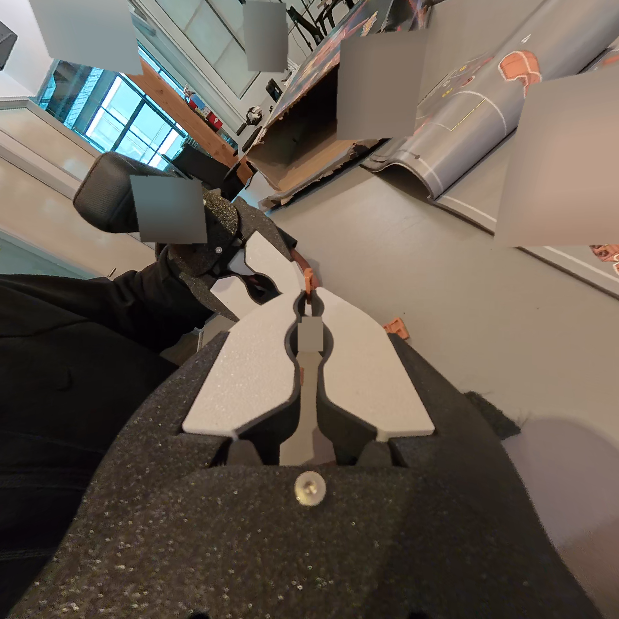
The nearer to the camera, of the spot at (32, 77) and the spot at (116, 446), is the spot at (116, 446).
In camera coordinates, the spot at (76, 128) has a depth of 3.651 metres.
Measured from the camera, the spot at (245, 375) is 0.078 metres away.
